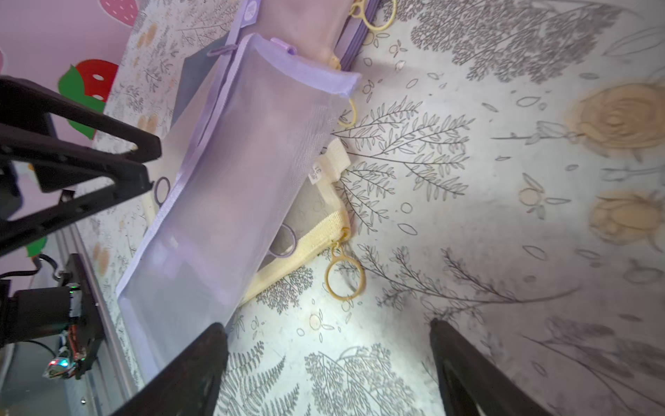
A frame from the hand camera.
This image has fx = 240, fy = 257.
Question: Based on this photo, what's the distance between the point at (412, 307) and the desk at pixel (468, 252)? Tell me briefly.
Answer: I get 40mm.

Question: The desk at pixel (468, 252) and the point at (331, 44): which of them is farther from the lens? Tell me briefly.
Answer: the point at (331, 44)

Question: Would you say the point at (187, 34) lies more than 590mm from where the camera is?
Answer: Nope.

Question: Between the point at (315, 394) and the point at (412, 307), which is further from where the shot was taken? Tell me briefly.
Answer: Farther: the point at (315, 394)

Question: What's the z-distance of the point at (440, 33) from the camera? Tell me briefly.
Answer: The depth is 144mm.

Question: I need to know: is the point at (134, 18) nearer the camera than the point at (589, 236) is?
Answer: Nope.

